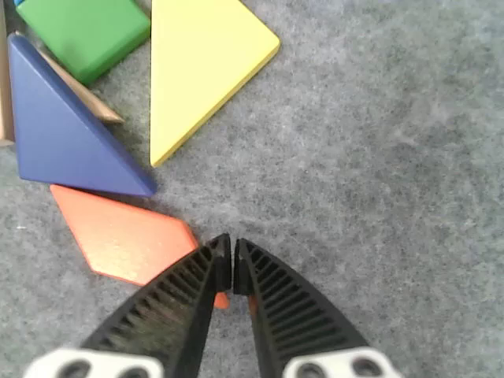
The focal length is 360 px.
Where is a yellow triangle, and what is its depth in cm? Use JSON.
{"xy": [198, 70], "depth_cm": 14.1}
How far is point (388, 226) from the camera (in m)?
0.140
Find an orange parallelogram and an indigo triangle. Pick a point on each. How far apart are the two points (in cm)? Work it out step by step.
Orange parallelogram: pixel (126, 240), depth ≈ 13.3 cm
Indigo triangle: pixel (62, 134), depth ≈ 12.9 cm
Offset across the image ≈ 4.4 cm
Depth offset = 13.3 − 12.9 = 0.4 cm
Straight-line distance = √(offset across the image² + depth offset²) = √(4.4² + 0.4²) = 4.4 cm
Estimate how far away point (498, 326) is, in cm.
14.3
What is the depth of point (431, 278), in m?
0.143
